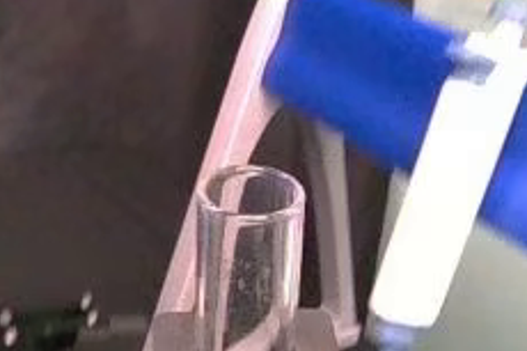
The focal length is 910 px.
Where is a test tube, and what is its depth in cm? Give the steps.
Position in the image: (237, 285)
Endpoints: (198, 345), (289, 345)
Span in pixels = 289 − 198 = 91 px
Actual span ≈ 1.5 cm
Distance from the camera = focal length × actual span / span in pixels = 910 × 1.5 / 91 = 15.0 cm
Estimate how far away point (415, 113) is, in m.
0.418
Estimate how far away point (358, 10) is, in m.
0.461
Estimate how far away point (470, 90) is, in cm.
35.5
